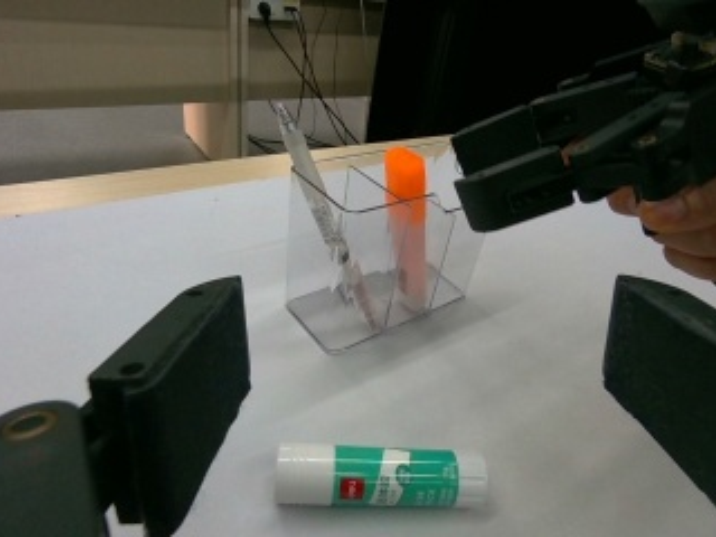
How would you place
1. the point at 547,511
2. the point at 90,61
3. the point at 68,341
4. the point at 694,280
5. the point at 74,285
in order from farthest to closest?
the point at 90,61 > the point at 694,280 > the point at 74,285 > the point at 68,341 > the point at 547,511

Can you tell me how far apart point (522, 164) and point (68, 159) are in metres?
2.15

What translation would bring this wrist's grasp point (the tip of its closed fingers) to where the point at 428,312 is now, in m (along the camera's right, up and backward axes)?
(0.034, -0.024, -0.233)

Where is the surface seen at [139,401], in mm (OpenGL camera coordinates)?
(-29, -17, -66)

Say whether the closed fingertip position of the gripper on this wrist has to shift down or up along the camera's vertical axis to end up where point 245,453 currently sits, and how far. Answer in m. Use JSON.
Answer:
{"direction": "down", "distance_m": 0.084}

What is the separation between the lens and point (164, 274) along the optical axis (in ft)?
1.15

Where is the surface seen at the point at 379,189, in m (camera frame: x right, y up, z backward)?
(0.014, 0.049, -0.300)

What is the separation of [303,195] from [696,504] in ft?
0.89

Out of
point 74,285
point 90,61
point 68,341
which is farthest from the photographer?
point 90,61

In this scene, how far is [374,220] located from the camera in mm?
255

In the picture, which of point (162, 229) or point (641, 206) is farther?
point (162, 229)

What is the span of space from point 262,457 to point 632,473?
0.20 metres

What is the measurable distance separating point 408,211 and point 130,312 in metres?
0.19

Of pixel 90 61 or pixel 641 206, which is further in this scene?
pixel 90 61

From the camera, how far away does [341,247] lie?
0.26 metres

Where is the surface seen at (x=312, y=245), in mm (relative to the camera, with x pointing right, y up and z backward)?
(-26, 14, -285)

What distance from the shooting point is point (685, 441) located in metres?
0.08

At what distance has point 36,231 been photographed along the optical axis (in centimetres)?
37.4

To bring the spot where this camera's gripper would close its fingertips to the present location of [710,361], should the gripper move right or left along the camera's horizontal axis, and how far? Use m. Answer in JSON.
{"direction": "right", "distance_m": 0.037}

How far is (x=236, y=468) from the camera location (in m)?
0.24

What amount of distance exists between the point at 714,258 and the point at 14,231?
44.4cm

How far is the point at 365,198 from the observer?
12.10 inches

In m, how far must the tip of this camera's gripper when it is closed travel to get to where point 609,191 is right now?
0.10

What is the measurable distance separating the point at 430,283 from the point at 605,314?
158 mm

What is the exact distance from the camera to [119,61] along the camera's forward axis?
58.37 inches

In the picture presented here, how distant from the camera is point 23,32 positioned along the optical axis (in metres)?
1.33

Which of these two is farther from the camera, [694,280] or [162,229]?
[694,280]
